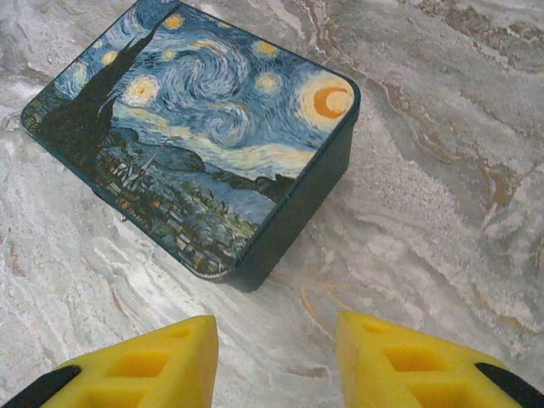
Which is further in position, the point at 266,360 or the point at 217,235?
the point at 266,360

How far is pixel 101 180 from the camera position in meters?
0.18

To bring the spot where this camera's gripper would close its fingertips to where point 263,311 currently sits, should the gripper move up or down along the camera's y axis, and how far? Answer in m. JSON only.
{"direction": "down", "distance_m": 0.034}

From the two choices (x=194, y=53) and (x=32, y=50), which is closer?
(x=194, y=53)

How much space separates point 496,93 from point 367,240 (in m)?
0.15

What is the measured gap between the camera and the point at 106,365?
6.5 centimetres

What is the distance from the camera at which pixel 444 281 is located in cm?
20.4

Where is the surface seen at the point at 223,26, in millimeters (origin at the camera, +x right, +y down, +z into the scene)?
(-31, -110, 205)

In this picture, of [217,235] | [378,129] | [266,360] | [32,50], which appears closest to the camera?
[217,235]

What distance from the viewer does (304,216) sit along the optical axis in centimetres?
20.9

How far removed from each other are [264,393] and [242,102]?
17.0cm

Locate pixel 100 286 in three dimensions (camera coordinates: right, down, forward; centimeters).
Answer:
(-12.4, 5.9, 23.8)

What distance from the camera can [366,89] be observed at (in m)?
0.26

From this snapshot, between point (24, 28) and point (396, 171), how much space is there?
0.41m

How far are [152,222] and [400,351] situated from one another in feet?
0.43

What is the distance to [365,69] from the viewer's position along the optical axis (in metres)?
0.27

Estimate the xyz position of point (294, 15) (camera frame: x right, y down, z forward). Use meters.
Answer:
(0.020, -0.173, 0.302)

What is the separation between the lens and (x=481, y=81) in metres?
0.25

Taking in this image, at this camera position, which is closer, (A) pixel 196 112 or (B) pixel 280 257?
(A) pixel 196 112

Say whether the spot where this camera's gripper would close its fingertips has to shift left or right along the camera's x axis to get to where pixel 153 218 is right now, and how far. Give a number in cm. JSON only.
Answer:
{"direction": "left", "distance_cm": 6.1}

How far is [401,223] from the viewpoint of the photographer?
0.22 m

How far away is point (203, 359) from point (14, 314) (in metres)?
0.24

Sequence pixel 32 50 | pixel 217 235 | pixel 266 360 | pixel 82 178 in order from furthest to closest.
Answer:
1. pixel 32 50
2. pixel 266 360
3. pixel 82 178
4. pixel 217 235

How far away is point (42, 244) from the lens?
0.26m

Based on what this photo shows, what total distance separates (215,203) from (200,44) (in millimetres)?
107

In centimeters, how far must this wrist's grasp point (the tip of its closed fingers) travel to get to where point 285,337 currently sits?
12.3

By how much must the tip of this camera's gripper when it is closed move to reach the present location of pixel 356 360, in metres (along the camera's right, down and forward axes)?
(0.017, -0.001, -0.021)
